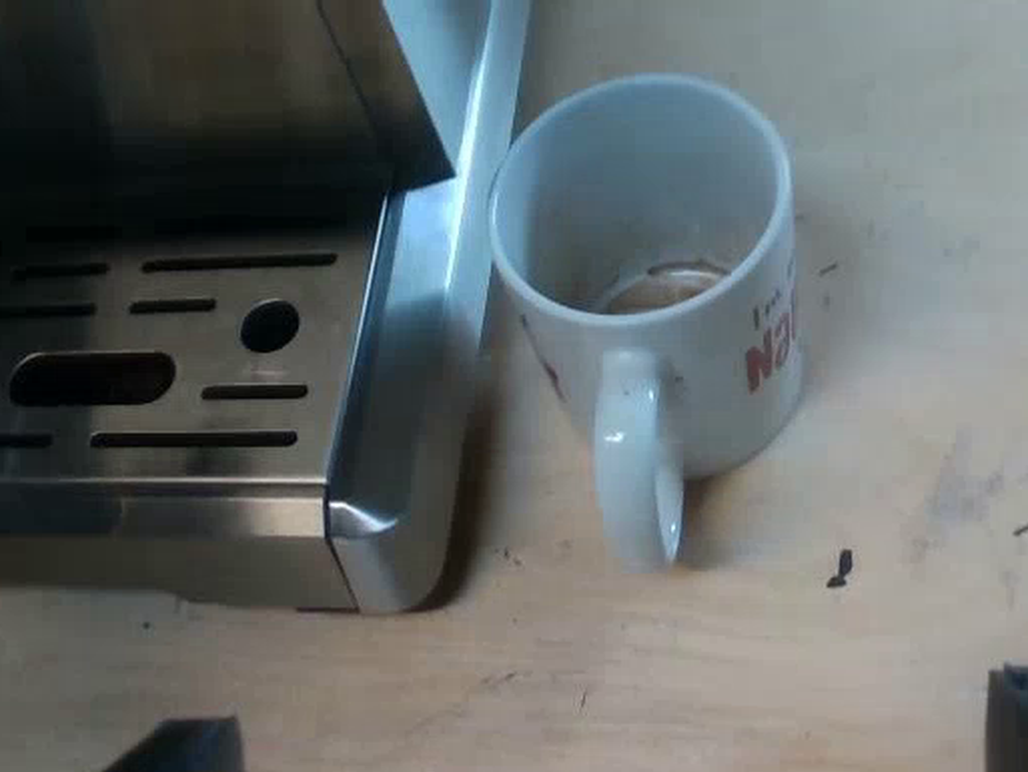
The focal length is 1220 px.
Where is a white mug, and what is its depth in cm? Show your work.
Position in the image: (654, 169)
Endpoints: (590, 88), (745, 458)
Size in the image = √((745 - 590)² + (458 - 88)²) = 401 px
True size ≈ 11.9 cm
Depth = focal length × true size / size in the image = 1220 × 11.9 / 401 = 36.2 cm
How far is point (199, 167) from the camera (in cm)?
39.9
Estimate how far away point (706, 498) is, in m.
0.388
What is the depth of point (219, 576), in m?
0.373
